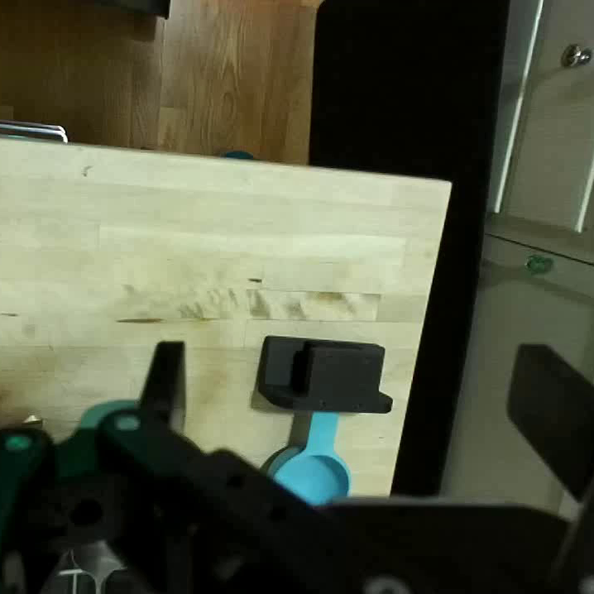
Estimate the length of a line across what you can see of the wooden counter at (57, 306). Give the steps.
Actual size: about 19.8 cm
Edge pixels: (45, 422), (74, 144)
Size in the image = sqrt((74 - 45)^2 + (422 - 144)^2) = 280 px
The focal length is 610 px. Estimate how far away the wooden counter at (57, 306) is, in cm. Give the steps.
Distance from the camera = focal length * actual size / size in the image = 610 * 19.8 / 280 = 43.1 cm
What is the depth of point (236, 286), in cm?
44.6
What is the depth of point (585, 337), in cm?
80.4
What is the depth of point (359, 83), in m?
1.022
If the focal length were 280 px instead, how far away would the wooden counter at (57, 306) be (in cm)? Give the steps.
Distance from the camera = focal length * actual size / size in the image = 280 * 19.8 / 280 = 19.8 cm
